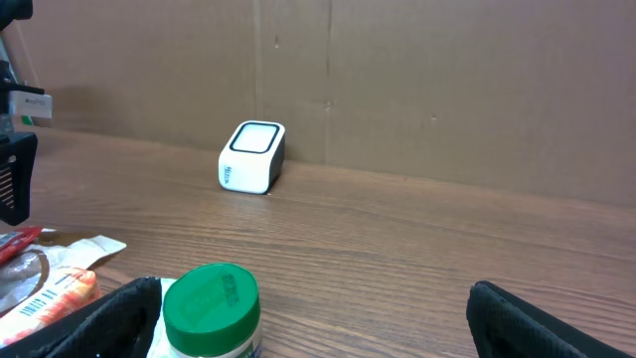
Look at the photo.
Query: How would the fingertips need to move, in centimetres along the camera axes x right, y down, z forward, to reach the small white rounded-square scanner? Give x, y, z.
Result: [-10.1, -7.3, 43.0]
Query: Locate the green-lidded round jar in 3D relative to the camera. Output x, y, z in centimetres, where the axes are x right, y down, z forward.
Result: [-7.2, 8.6, 22.3]
